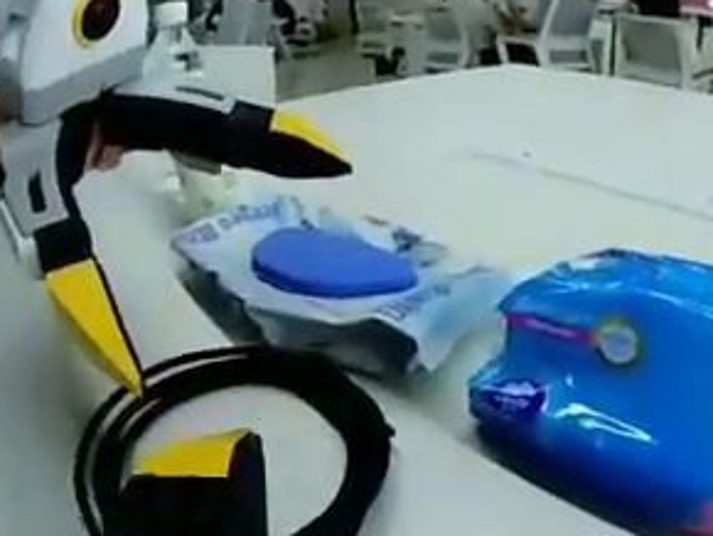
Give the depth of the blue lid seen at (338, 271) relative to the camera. Somewhere near 0.28 m.
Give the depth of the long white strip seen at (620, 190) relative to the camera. Somewhere near 0.40 m.
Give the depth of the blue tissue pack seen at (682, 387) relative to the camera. Somewhere near 0.13 m.
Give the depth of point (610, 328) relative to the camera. Somewhere near 0.15 m.
